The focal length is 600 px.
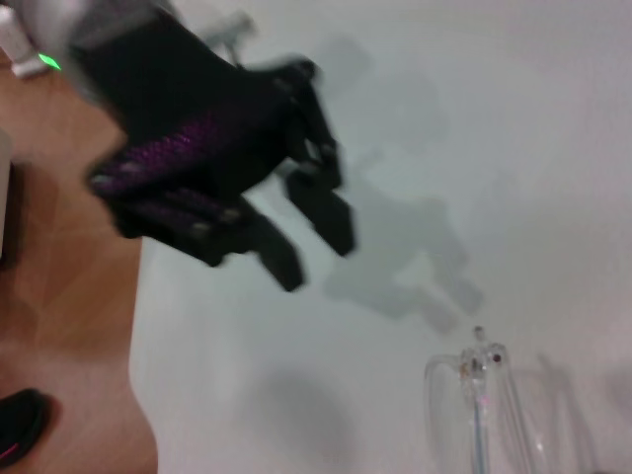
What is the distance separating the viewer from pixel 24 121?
169.2 centimetres

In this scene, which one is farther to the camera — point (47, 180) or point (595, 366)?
point (47, 180)

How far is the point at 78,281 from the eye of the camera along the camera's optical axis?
1.435 meters

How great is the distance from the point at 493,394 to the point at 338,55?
10.84 inches

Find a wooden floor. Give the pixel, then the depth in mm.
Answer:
[70, 326], 1387 mm

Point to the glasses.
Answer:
(480, 395)

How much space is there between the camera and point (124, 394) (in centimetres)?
129.4

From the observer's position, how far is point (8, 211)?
1.560 meters

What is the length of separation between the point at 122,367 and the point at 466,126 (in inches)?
43.79

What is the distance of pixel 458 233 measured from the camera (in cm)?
38.1

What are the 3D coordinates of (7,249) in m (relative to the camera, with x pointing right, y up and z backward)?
(-0.788, -0.024, -1.510)

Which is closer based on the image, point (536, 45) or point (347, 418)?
point (347, 418)

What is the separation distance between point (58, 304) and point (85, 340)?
123mm

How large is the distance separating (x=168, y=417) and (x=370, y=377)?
0.121m

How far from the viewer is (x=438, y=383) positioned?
0.340 metres

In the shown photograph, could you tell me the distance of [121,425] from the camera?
4.156ft

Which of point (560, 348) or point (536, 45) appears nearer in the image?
point (560, 348)

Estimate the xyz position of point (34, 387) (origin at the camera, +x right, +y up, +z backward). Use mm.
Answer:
(-635, -326, -1329)

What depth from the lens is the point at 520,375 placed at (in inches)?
13.26
